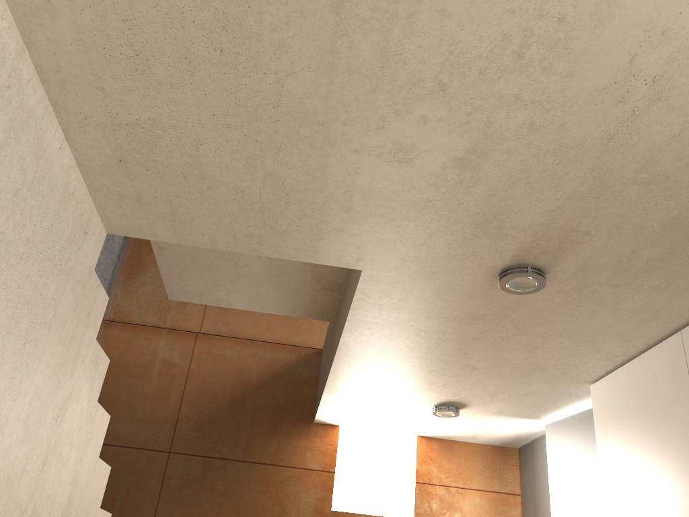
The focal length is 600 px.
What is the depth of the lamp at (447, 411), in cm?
387.8
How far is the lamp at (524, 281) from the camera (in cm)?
227.0
